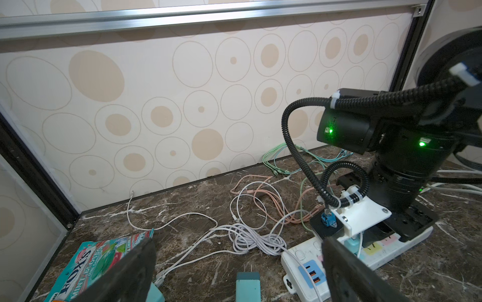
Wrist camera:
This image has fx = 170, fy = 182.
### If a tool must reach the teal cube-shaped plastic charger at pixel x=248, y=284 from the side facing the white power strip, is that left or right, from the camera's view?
Right.

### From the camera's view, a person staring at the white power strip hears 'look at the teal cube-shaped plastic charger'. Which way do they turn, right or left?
Left.

